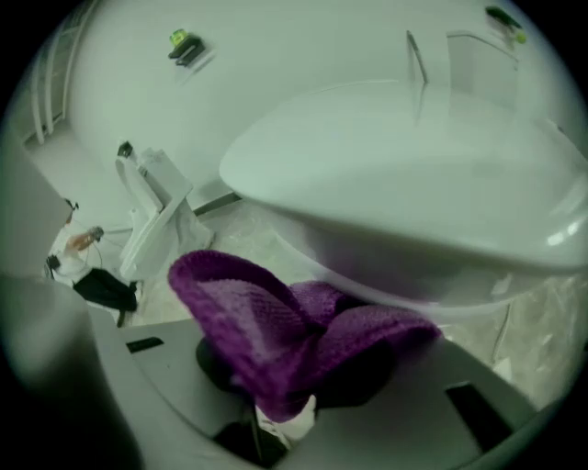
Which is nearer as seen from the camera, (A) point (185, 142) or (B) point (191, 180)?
(A) point (185, 142)

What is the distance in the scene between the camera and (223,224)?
3.404 feet

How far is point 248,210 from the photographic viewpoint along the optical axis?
1.01 meters

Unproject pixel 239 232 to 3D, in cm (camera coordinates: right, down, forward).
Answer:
(-37.8, -1.9, 88.3)

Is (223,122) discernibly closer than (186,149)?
Yes

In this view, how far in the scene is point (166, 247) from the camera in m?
0.71

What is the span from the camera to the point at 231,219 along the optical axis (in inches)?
40.56

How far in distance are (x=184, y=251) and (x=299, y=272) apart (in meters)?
0.83

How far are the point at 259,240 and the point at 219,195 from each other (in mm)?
731

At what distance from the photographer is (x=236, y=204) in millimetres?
1161

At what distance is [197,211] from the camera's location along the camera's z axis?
133.7 centimetres

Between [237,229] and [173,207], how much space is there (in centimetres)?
43.1

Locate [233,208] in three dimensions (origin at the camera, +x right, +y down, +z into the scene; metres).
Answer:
(-0.539, -0.232, 1.130)

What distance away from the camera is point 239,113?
0.62 m

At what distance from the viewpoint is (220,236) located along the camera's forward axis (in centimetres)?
95.5

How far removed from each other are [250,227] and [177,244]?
1.744 ft

